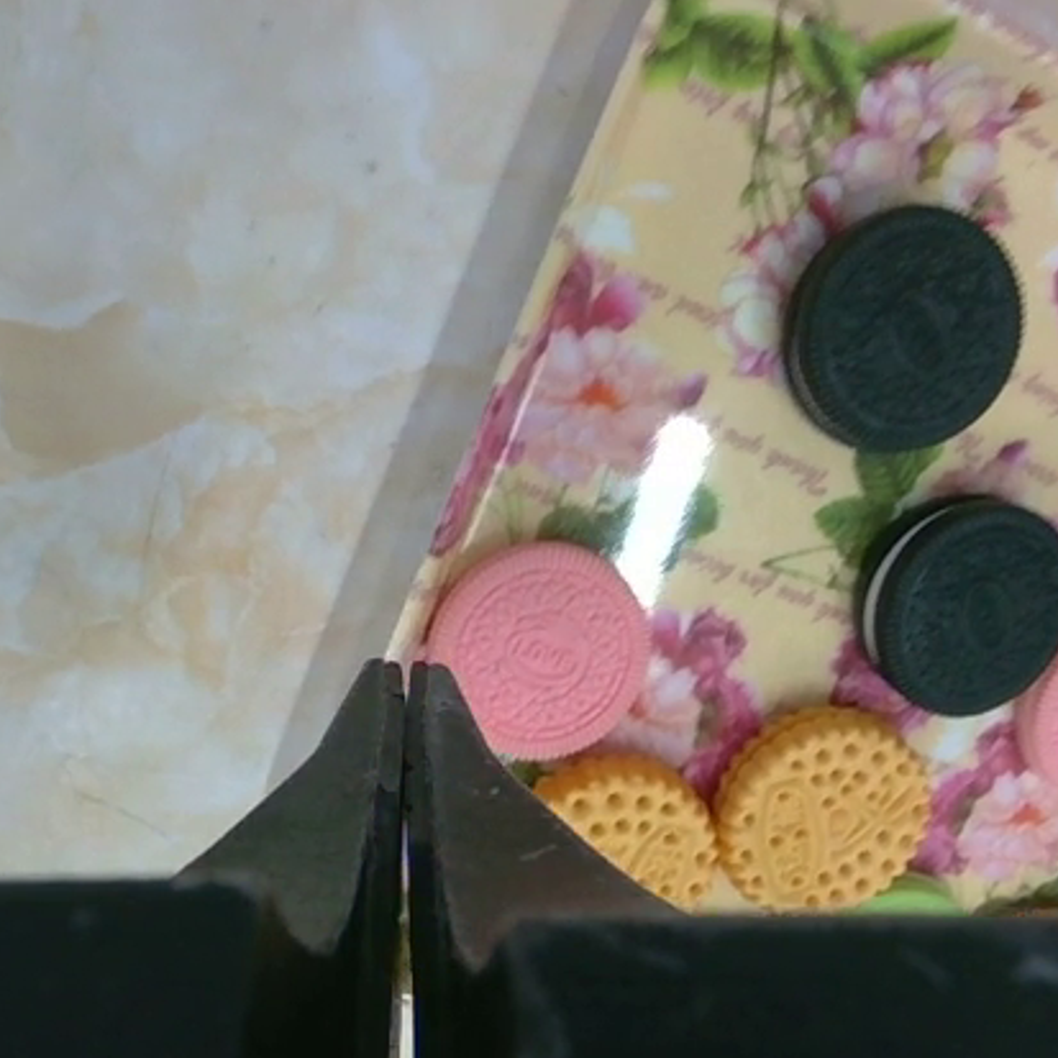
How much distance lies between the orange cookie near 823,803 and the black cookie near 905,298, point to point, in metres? roughly 0.104 metres
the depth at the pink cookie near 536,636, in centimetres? About 21.6 centimetres.
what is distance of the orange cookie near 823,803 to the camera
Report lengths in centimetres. About 23.3 centimetres from the camera.
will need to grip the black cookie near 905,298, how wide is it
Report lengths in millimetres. 46 millimetres or so.
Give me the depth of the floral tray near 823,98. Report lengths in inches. It's 8.1 inches away.
